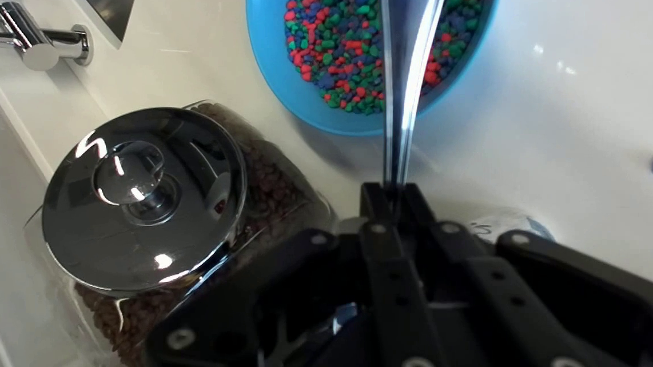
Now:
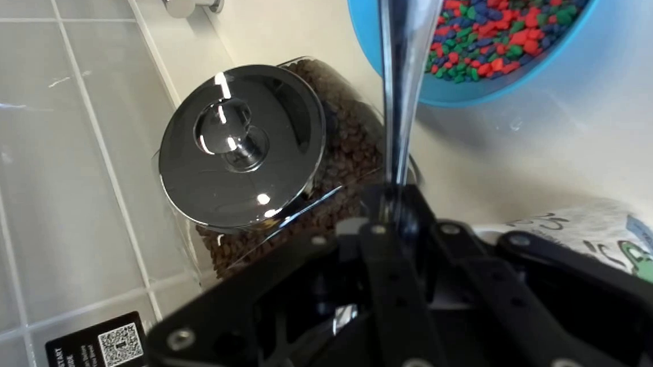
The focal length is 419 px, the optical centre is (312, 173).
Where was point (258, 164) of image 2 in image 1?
[170, 215]
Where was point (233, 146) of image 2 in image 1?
[139, 196]
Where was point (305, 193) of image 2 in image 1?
[228, 240]
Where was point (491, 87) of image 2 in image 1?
hidden
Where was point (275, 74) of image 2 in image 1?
[183, 116]
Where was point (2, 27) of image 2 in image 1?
out of view
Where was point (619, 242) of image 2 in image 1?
hidden
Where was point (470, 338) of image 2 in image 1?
on the gripper
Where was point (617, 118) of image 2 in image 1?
[503, 136]
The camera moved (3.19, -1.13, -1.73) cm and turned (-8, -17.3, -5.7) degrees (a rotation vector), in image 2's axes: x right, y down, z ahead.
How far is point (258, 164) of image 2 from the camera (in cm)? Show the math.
Match in image 1: (170, 215)
Lens distortion: small
Without the rotation = (170, 215) rotated by (8, 17.3, 5.7) degrees = (301, 148)
Parallax in x = 301 - 258 = 43 px
Pixels from centre = 301 - 312 = -11 px
Depth = (focal length · move right - pixels from centre · move ahead) / parallax = (419 · 3.19 - (-11) · (-1.73)) / 43 = (1336.61 - 19.03) / 43 = 1317.58 / 43 = 30.6 cm
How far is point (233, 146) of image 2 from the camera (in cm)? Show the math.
Match in image 1: (139, 196)
Lens distortion: small
Without the rotation = (139, 196) rotated by (8, 17.3, 5.7) degrees = (275, 127)
Parallax in x = 275 - 233 = 42 px
Pixels from centre = 275 - 312 = -37 px
Depth = (focal length · move right - pixels from centre · move ahead) / parallax = (419 · 3.19 - (-37) · (-1.73)) / 42 = (1336.61 - 64.01) / 42 = 1272.6 / 42 = 30.3 cm
